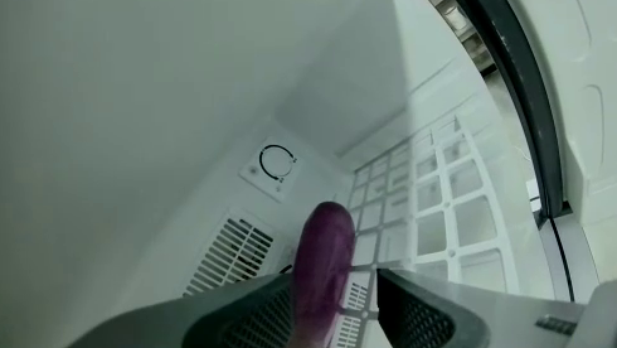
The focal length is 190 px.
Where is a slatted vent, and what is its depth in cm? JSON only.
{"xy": [234, 246], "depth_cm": 13.8}
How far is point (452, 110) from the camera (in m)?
0.165
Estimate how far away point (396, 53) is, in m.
0.143
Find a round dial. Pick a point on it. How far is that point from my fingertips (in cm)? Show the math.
Where the fingertips would meet: pixel (349, 266), depth ~ 11.0 cm
Round dial: pixel (275, 159), depth ~ 19.5 cm
Forward = object depth - fingertip depth = 19.5 - 11.0 = 8.5 cm
Right of the fingertips ~ -7.3 cm
Down from the fingertips ~ -7.5 cm
Total distance = sqrt(forward**2 + right**2 + down**2) = sqrt(8.5**2 + (-7.3)**2 + (-7.5)**2) = 13.5 cm
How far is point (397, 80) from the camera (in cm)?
15.9
